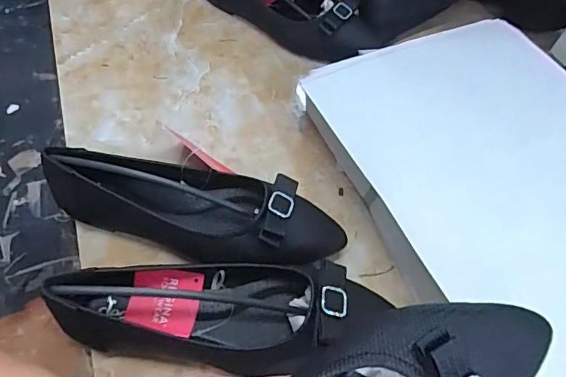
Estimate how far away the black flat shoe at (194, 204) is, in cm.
41.0
